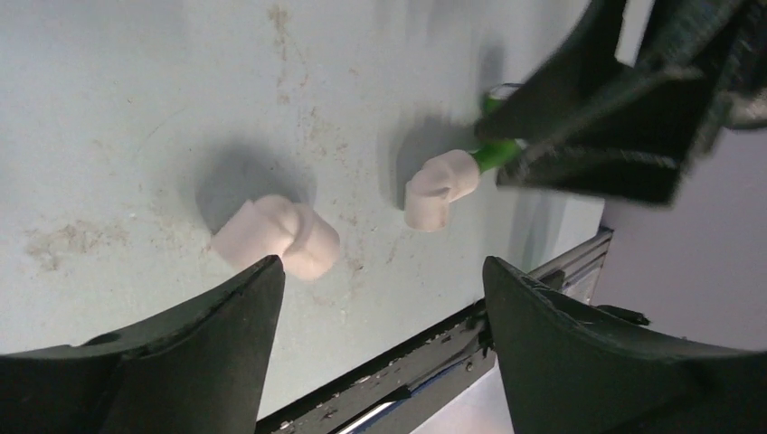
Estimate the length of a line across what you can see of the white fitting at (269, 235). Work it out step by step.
Actual size ~ 5.7 cm
Endpoints: (241, 208), (315, 278)
Size in pixels = sqrt((315 - 241)**2 + (278 - 208)**2) = 102 px
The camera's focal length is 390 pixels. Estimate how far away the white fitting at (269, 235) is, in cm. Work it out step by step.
Depth = focal length * actual size / size in pixels = 390 * 5.7 / 102 = 21.8 cm
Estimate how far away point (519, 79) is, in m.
0.368
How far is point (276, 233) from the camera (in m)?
0.199
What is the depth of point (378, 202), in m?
0.294
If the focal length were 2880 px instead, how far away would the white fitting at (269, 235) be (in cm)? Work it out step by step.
Depth = focal length * actual size / size in pixels = 2880 * 5.7 / 102 = 160.9 cm
